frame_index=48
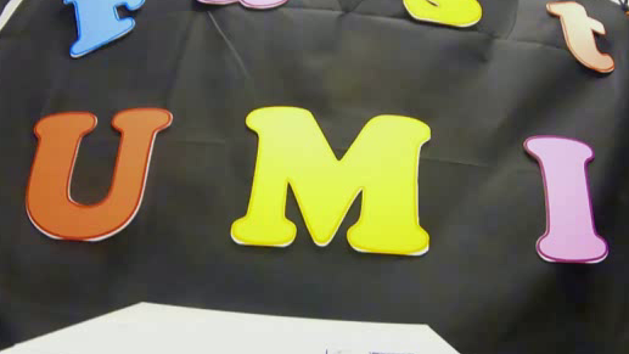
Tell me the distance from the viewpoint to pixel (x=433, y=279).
~57.7 cm
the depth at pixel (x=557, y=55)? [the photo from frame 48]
~71.6 cm
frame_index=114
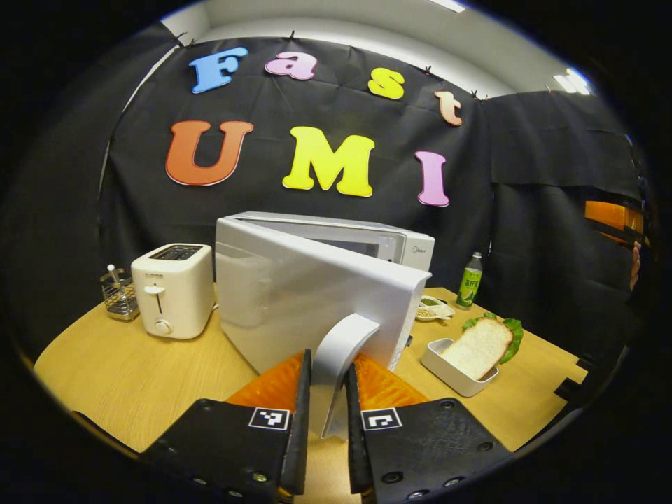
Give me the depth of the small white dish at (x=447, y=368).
~29.0 cm
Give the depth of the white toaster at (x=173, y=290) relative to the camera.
~27.8 cm
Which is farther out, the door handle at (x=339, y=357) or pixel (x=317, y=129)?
pixel (x=317, y=129)
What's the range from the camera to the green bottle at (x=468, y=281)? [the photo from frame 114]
~60.6 cm
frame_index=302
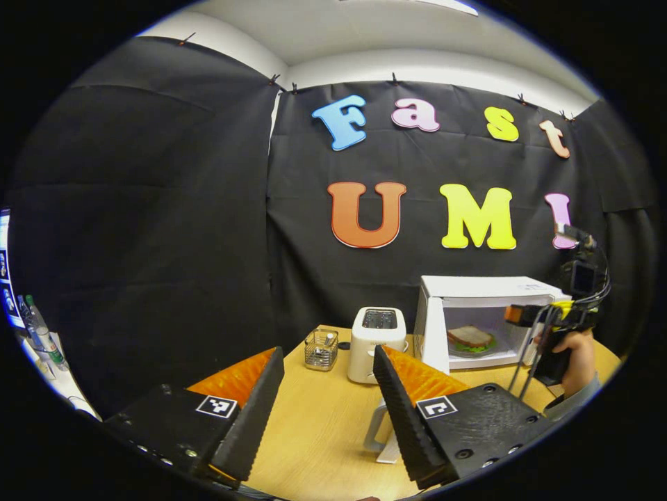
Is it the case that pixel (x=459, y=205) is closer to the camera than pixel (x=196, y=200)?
no
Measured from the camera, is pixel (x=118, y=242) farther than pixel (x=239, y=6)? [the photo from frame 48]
no
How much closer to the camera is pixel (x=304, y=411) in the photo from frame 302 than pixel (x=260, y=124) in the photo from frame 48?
34.4 cm
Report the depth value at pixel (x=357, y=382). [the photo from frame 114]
~9.6 cm
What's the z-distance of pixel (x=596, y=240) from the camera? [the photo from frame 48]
~58.3 cm
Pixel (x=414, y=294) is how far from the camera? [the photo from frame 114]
~11.5 cm
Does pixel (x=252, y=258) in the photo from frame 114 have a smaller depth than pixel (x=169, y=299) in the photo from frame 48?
yes
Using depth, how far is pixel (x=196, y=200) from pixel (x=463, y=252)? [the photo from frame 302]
~96.4 cm
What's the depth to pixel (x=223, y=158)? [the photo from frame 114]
~61.6 cm
